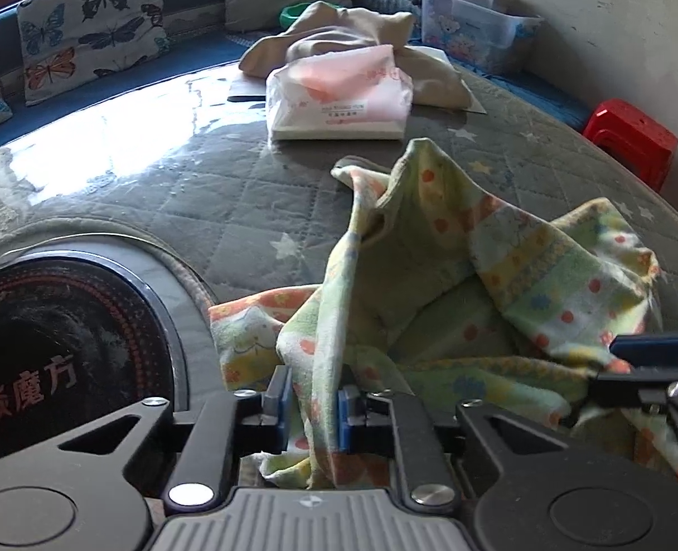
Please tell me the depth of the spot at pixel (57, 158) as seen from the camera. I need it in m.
That's 0.328 m.
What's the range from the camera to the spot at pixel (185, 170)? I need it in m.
About 0.318 m from the camera.
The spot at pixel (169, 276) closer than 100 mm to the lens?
No.
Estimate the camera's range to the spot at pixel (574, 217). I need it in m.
It's about 0.287 m away.
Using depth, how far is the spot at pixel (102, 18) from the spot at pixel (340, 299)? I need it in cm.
Close to 170.0 cm.
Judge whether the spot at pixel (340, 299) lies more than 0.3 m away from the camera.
No.
